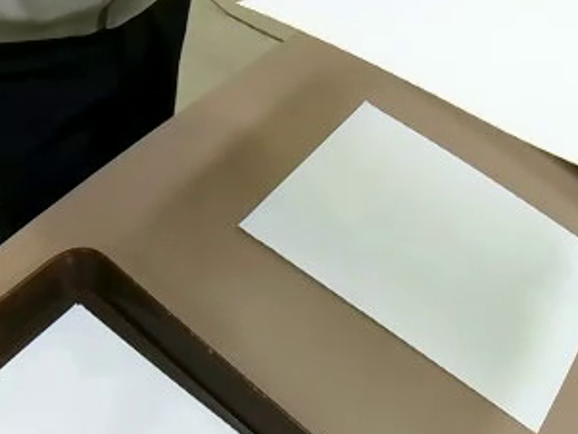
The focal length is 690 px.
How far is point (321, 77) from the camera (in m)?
0.677
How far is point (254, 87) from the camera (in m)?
0.658
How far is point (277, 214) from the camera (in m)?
0.582
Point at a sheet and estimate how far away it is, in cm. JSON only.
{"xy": [459, 267], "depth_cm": 58.2}
